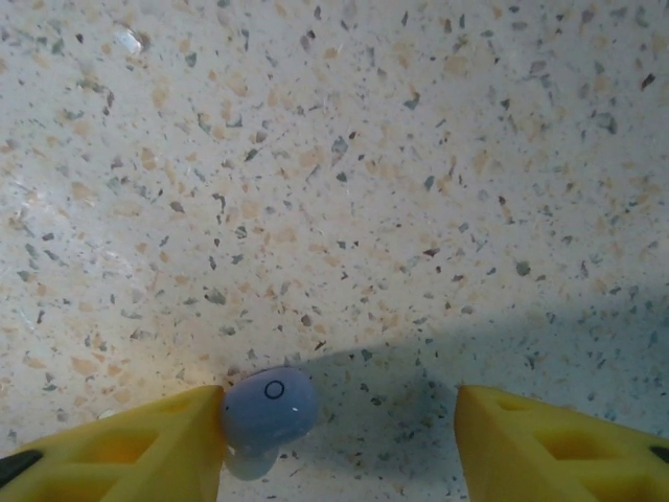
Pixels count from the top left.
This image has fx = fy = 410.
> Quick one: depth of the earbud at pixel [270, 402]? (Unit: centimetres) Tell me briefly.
The z-distance from the camera to the earbud at pixel [270, 402] is 8.4 cm.
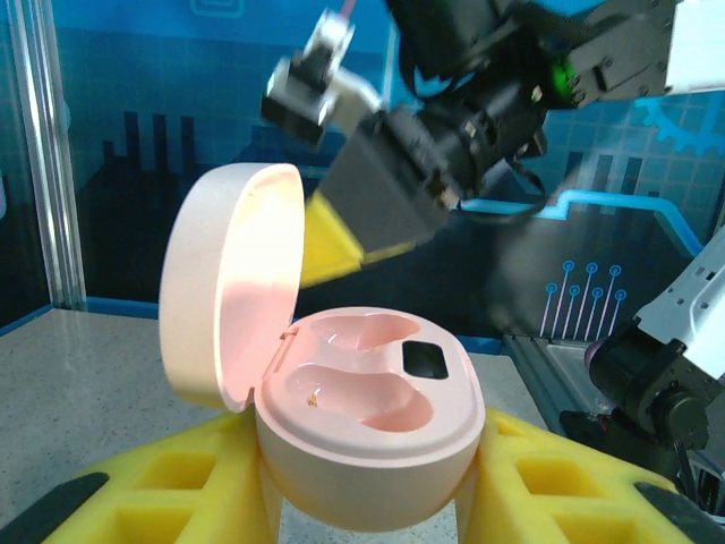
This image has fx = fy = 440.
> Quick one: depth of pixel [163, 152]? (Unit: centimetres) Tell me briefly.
The z-distance from the camera to pixel [163, 152] is 67.0 cm.
